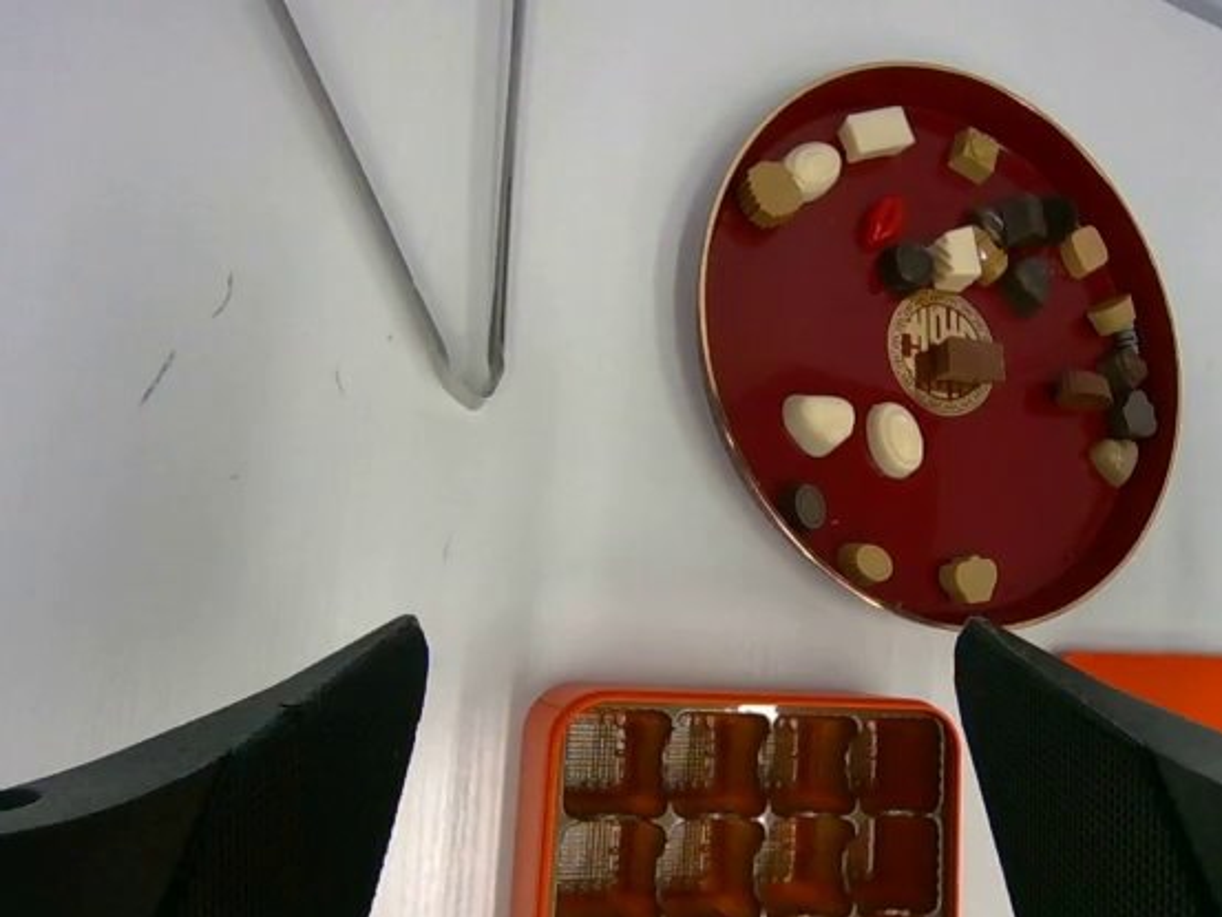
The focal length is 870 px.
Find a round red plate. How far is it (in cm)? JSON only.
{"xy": [792, 308], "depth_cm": 43.7}
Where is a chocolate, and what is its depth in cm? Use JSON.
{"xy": [907, 266], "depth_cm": 44.9}
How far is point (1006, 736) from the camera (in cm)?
12.8
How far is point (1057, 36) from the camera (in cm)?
53.6
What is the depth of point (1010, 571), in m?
0.468
